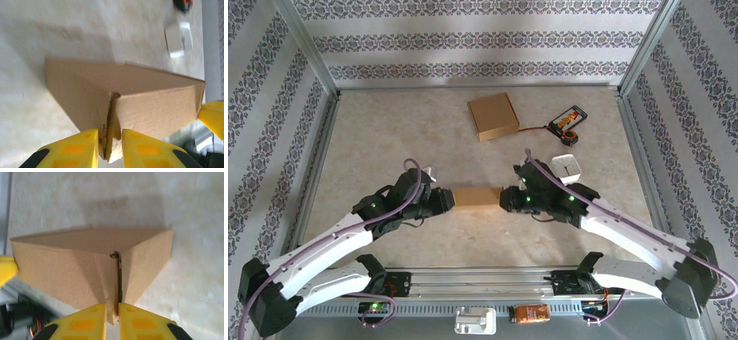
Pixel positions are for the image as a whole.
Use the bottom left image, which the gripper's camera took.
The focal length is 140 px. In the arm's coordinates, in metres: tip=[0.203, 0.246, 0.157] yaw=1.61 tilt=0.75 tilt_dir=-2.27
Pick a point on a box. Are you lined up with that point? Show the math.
Box: pixel (70, 270)
Where the gripper would land, going straight down: (112, 309)
Error right in the picture ≈ -0.034 m
Error up in the picture ≈ 0.026 m
Picture right, in the arm's axes = (cos(yaw), sin(yaw)) = (cos(1.61), sin(1.61)) = (-0.039, 0.999)
Picture up, in the arm's axes = (-sin(yaw), cos(yaw)) = (-0.999, -0.039)
Move = error right * picture right + error up * picture up = -0.034 * (-0.039, 0.999) + 0.026 * (-0.999, -0.039) = (-0.025, -0.035) m
New position = tip + move = (0.203, 0.246) + (-0.025, -0.035) = (0.178, 0.211) m
Length of the move = sqrt((-0.025)^2 + (-0.035)^2) = 0.043 m
Lined up (within 0.02 m)? 0.043 >= 0.02, so no
